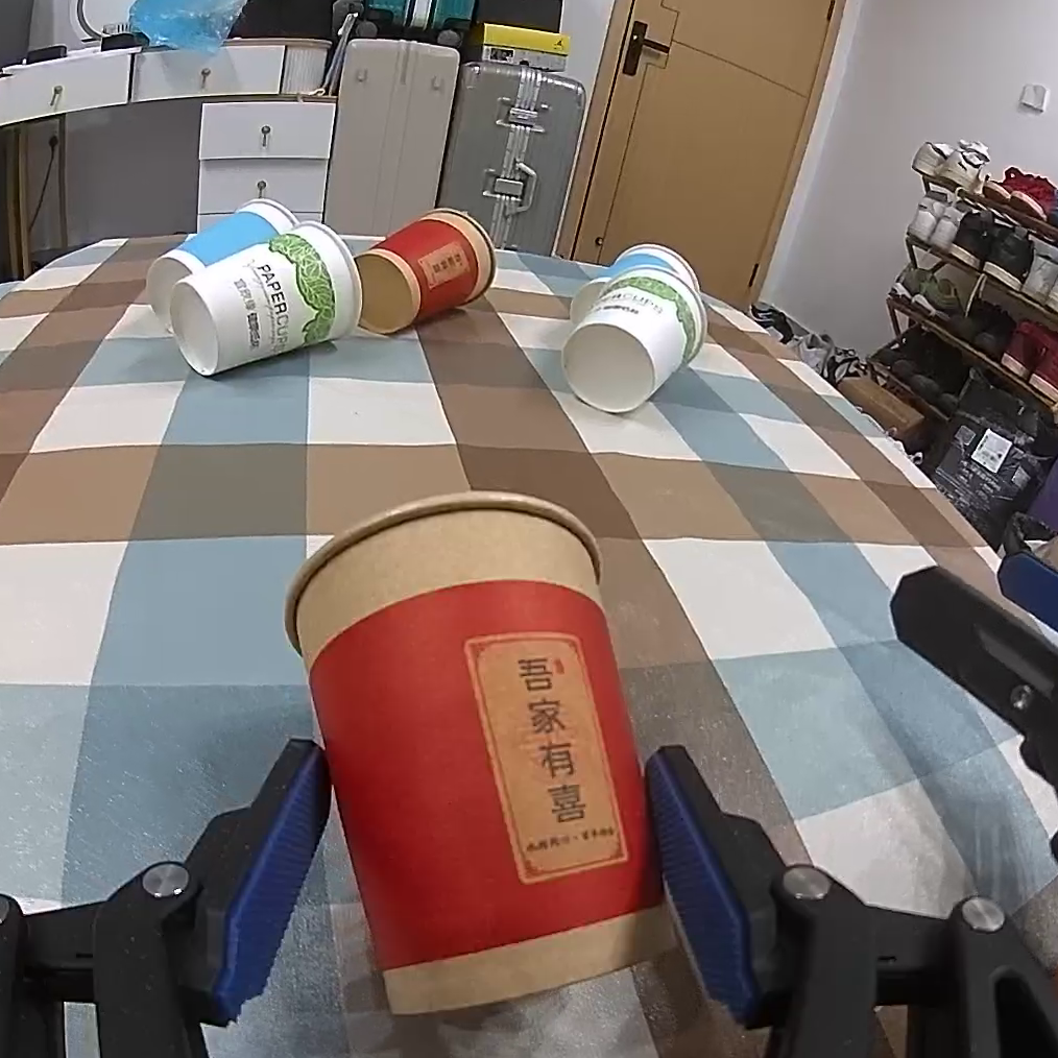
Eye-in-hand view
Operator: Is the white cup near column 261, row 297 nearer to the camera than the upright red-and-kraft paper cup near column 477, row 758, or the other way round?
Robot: the upright red-and-kraft paper cup
